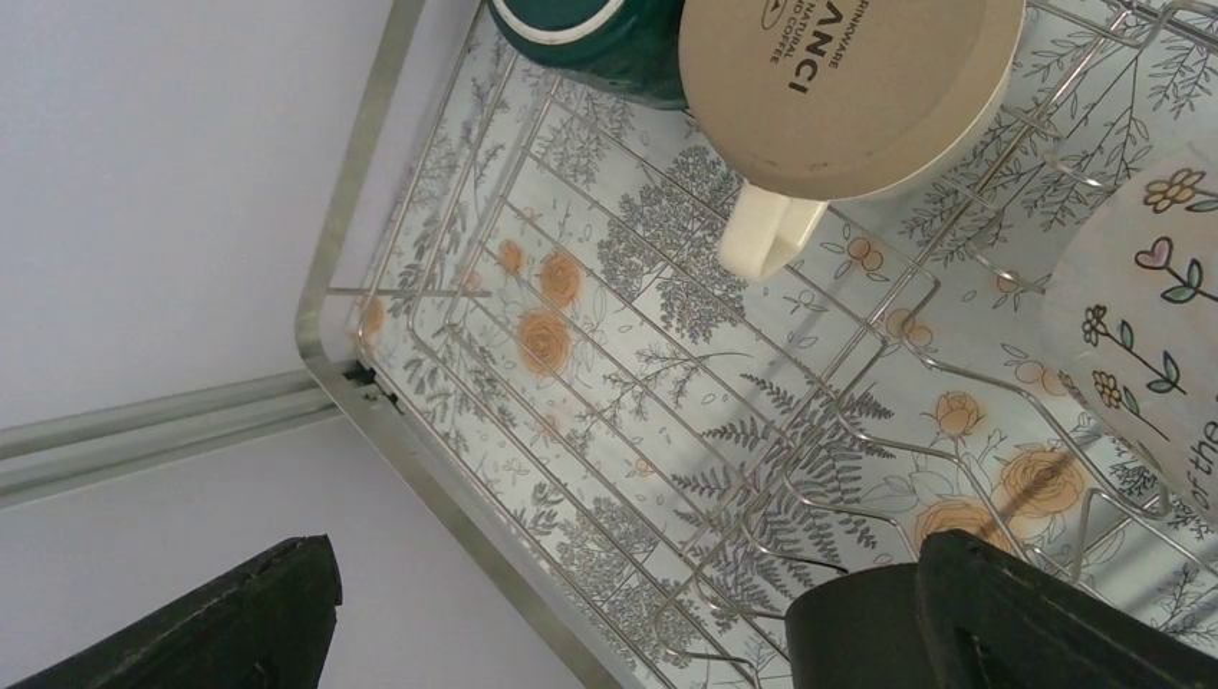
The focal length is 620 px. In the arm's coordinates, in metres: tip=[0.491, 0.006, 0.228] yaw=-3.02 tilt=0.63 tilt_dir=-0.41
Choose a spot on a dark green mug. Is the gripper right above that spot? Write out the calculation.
Dark green mug: at (598, 39)
Spot straight below the gripper: (884, 362)
Error right in the picture ≈ -0.071 m
Error up in the picture ≈ 0.118 m
Picture right, in the arm's axes = (cos(yaw), sin(yaw)) = (cos(-3.02), sin(-3.02)) = (-0.993, -0.121)
Picture up, in the arm's axes = (-sin(yaw), cos(yaw)) = (0.121, -0.993)
Move = error right * picture right + error up * picture up = -0.071 * (-0.993, -0.121) + 0.118 * (0.121, -0.993) = (0.085, -0.109) m
Goal = tip + move = (0.491, 0.006) + (0.085, -0.109) = (0.576, -0.103) m
Length of the move = sqrt(0.085^2 + (-0.109)^2) = 0.138 m
Lined up (within 0.02 m)? 0.138 >= 0.02, so no
